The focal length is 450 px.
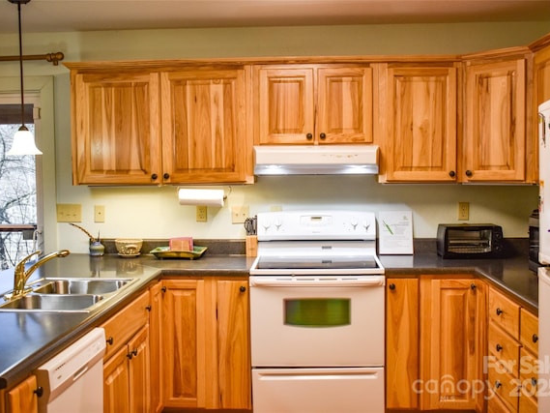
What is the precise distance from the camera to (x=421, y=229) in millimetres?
2919

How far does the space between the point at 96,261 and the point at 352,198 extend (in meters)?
1.65

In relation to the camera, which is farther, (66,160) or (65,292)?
(66,160)

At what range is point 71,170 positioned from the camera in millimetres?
3011

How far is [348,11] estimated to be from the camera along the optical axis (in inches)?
105

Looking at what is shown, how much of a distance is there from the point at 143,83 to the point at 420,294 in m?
2.00

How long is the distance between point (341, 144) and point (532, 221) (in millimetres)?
1085

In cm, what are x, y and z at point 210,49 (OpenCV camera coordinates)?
(-43, -103, 295)

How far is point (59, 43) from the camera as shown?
300 centimetres

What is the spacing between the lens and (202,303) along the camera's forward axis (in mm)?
2454

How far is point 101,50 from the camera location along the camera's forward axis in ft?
9.77

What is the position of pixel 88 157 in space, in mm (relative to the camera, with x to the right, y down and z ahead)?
(-1131, -299, 2711)

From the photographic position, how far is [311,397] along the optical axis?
2397 millimetres

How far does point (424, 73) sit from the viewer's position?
102 inches

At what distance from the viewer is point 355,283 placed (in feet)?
7.73

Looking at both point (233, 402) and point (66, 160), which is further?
point (66, 160)

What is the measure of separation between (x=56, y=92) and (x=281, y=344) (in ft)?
7.24

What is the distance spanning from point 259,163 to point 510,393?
1.65 m

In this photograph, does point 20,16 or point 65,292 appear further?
point 20,16

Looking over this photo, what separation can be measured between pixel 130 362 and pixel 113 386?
7.8 inches

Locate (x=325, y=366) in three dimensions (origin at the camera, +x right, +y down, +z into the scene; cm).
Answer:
(27, 86, 240)
